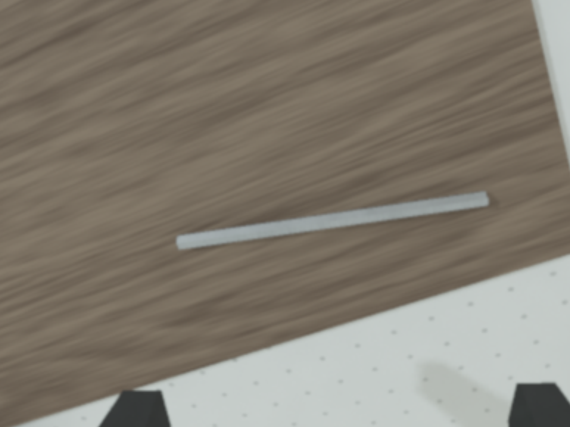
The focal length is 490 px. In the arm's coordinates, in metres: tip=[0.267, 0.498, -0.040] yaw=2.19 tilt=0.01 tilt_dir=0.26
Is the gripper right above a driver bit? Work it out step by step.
Driver bit: at (333, 220)
Going straight down, the gripper lands at: (337, 241)
Gap right in the image ≈ -0.001 m
Gap up in the image ≈ 0.009 m
Image right, in the arm's axes = (cos(yaw), sin(yaw)) = (cos(2.19), sin(2.19)) = (-0.580, 0.814)
Image up, in the arm's axes = (-sin(yaw), cos(yaw)) = (-0.814, -0.580)
Move = gap right × image right + gap up × image up = -0.001 × (-0.580, 0.814) + 0.009 × (-0.814, -0.580) = (-0.007, -0.006) m
Target = tip + move = (0.267, 0.498) + (-0.007, -0.006) = (0.260, 0.492) m
Distance to move = √((-0.007)² + (-0.006)²) = 0.009 m
Lined up (within 0.02 m)? 0.009 < 0.02, so yes
